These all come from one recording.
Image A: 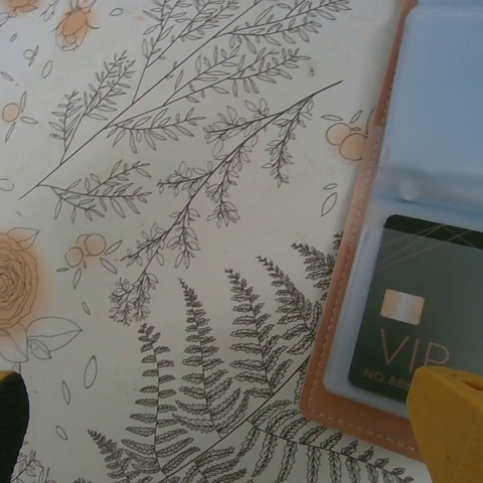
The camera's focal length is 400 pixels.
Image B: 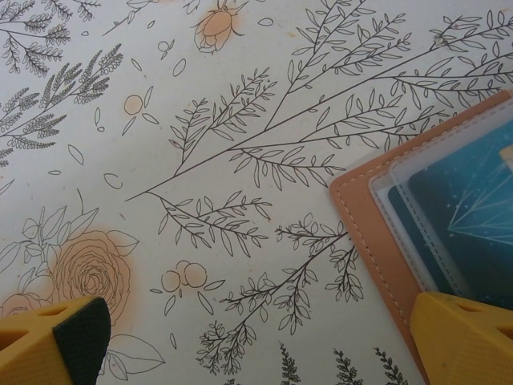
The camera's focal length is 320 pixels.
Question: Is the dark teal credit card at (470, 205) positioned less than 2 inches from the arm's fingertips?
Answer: No.

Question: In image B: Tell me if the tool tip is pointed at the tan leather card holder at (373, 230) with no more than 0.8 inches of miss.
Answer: No.

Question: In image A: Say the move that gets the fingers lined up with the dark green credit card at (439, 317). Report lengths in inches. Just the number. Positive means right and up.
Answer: (2.6, 0.1)

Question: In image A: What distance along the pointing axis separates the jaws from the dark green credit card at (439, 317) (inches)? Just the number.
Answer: 1.0

